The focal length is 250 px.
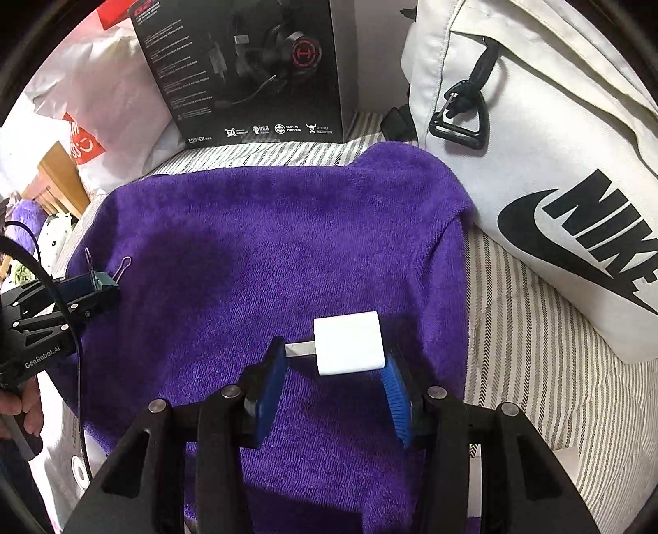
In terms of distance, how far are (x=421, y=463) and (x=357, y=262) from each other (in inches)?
4.68

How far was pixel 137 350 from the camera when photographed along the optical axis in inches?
5.34

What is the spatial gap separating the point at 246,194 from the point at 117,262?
154mm

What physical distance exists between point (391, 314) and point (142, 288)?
18.8cm

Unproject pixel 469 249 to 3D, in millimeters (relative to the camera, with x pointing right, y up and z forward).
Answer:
(93, 21, 156)

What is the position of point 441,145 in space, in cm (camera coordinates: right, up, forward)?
(6.4, 8.1, 12.7)

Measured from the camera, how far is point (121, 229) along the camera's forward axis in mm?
193

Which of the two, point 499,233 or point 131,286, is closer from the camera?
point 499,233

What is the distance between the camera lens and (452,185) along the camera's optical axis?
0.12 metres

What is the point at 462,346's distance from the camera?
0.09 metres

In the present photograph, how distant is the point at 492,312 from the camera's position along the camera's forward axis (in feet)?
0.44

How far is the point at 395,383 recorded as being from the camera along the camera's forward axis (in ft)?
0.27

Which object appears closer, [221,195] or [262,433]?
[262,433]

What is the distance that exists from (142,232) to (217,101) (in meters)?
0.15

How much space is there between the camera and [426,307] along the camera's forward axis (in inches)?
4.92

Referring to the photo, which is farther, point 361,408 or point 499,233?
point 499,233

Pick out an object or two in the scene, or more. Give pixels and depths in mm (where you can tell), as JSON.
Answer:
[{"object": "white Nike bag", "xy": [535, 144]}, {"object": "towel", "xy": [267, 247], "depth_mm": 164}, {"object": "striped sheet", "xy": [535, 362], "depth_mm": 114}, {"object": "white charger plug", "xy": [348, 348], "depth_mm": 103}, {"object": "clip", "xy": [101, 281]}]

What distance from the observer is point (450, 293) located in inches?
4.25
